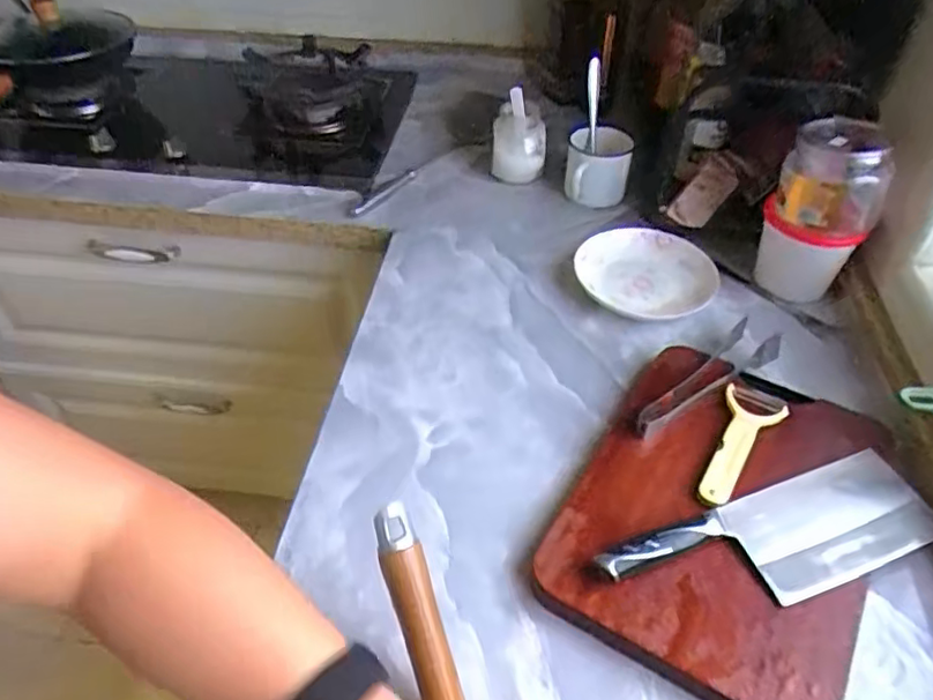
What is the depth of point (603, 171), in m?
0.95
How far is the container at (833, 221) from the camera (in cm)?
79.8
